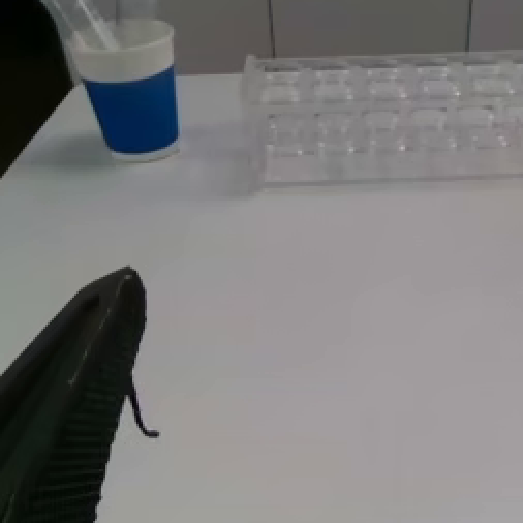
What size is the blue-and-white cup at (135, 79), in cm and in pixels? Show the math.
Physical size ≈ 10.2 cm
Edges: (116, 30), (166, 154)
Apparent size = sqrt((166 - 116)^2 + (154 - 30)^2) = 134 px
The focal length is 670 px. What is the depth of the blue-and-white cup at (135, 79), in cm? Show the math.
Distance = focal length * physical size / apparent size = 670 * 10.2 / 134 = 51.0 cm
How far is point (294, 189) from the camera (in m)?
0.49
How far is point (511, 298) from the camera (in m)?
0.39
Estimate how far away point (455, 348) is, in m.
0.36
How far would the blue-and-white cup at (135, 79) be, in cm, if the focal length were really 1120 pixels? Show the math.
Distance = focal length * physical size / apparent size = 1120 * 10.2 / 134 = 85.3 cm
